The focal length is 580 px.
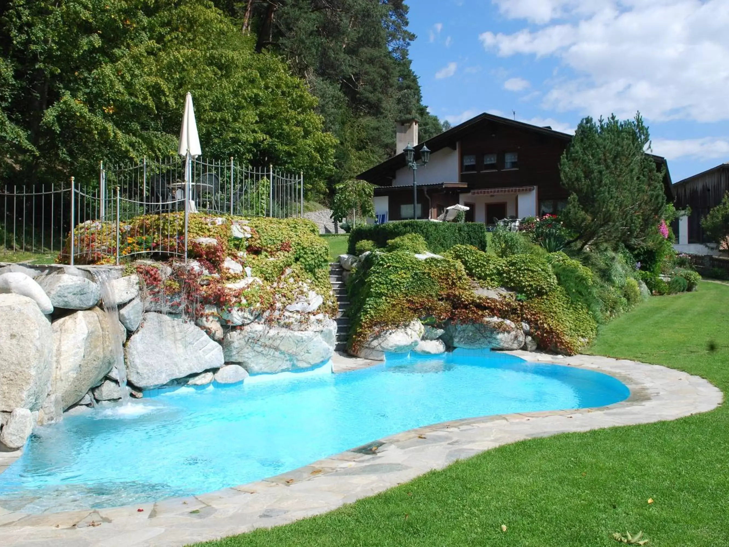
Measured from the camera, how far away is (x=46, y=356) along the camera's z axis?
7.85m

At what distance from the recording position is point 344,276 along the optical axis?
54.1 ft

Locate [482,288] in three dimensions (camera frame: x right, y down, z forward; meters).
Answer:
(2.91, 0.37, 14.44)

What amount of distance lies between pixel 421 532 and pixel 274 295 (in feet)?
28.6

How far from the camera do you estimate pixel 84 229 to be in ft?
39.5

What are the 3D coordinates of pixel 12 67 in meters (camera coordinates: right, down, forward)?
(-10.77, -6.32, 18.02)

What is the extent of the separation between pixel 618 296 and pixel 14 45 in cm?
2041

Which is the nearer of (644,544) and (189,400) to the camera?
(644,544)

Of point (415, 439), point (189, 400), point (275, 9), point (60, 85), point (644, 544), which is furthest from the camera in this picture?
point (275, 9)

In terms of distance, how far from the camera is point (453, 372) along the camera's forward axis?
12.8m

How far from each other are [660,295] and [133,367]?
67.1 ft

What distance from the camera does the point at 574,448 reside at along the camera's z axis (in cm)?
605

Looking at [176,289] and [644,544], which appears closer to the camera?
[644,544]

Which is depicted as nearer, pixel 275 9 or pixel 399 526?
pixel 399 526

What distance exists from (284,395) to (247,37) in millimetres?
25683

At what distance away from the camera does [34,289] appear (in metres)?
8.53

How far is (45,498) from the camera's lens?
19.2ft

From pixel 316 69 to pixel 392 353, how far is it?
29.7m

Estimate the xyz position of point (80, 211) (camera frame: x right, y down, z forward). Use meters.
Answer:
(-8.65, -1.89, 17.89)

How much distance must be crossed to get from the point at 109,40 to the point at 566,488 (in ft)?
64.6

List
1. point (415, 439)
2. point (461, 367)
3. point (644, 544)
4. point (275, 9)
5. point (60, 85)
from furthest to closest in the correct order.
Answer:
point (275, 9) → point (60, 85) → point (461, 367) → point (415, 439) → point (644, 544)

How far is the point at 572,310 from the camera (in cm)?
1395

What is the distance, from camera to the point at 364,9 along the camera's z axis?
130ft
